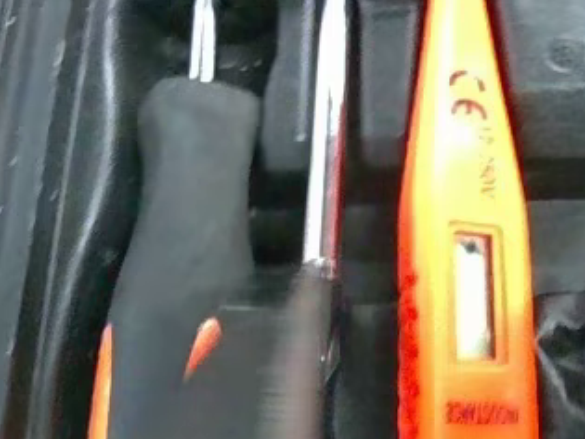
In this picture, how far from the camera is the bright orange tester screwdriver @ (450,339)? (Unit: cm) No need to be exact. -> It's 9 centimeters away.
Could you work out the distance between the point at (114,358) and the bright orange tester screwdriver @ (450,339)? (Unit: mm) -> About 46 millimeters.
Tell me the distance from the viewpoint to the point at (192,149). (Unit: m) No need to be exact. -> Close to 0.12 meters.
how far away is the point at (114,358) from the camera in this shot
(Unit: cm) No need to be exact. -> About 11 centimeters.
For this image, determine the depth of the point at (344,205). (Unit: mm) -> Roughly 118 millimeters.
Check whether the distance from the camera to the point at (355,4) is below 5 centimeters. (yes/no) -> no
